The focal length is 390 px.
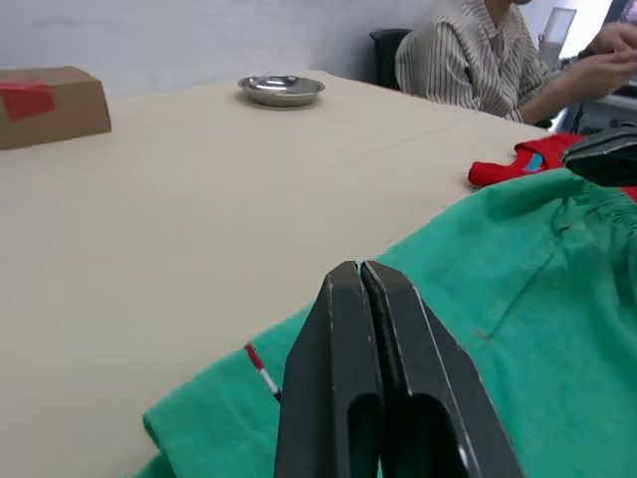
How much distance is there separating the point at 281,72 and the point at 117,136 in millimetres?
420

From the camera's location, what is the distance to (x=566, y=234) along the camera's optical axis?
293mm

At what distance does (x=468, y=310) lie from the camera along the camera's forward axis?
213 mm

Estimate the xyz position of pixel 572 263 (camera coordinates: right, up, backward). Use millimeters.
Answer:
(175, -18, -267)

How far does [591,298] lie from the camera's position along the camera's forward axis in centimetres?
24.2

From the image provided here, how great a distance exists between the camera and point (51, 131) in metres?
0.426

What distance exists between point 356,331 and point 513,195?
28.6 centimetres

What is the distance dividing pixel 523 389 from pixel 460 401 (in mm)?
160

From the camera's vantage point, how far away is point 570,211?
0.317 metres

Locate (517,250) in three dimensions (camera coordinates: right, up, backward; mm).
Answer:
(140, -9, -274)

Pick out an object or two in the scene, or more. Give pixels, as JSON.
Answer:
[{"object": "small red-and-white tag", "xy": [261, 368]}]

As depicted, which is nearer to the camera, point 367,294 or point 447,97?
point 367,294

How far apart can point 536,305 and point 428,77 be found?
0.791 m

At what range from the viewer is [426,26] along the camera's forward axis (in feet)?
2.924

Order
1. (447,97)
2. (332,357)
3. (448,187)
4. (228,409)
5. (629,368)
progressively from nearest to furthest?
(332,357) < (228,409) < (629,368) < (448,187) < (447,97)

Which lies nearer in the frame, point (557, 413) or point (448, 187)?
point (557, 413)

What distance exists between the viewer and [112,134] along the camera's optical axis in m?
0.471

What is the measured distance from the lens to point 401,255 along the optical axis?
24.8cm
